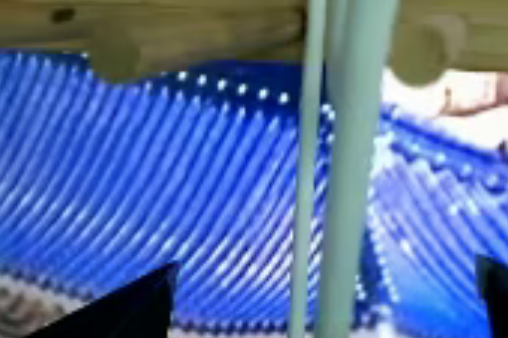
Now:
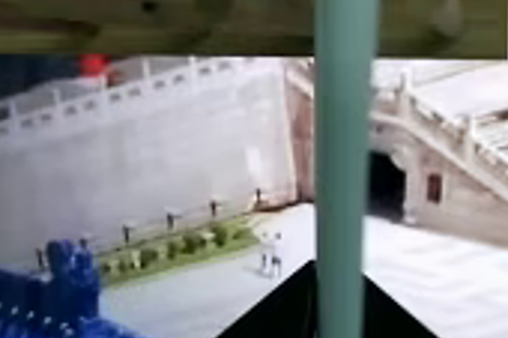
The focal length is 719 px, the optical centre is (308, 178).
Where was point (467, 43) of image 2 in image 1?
[479, 54]
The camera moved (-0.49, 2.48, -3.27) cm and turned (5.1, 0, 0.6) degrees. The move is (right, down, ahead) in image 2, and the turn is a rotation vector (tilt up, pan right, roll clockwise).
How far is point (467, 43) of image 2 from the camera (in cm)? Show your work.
In image 1: (479, 54)
Lens distortion: small
With the camera's turn undone = (479, 54) rotated by (-5.1, 0, -0.6) degrees = (476, 117)
Parallax in y = 117 - 43 = 74 px
Pixels from centre = 117 - 178 = -61 px
Depth = (focal length * move down - pixels from centre * move ahead) / parallax = (719 * 2.48 - (-61) * (-3.27)) / 74 = (1783.12 - 199.47) / 74 = 1583.65 / 74 = 21.4 cm
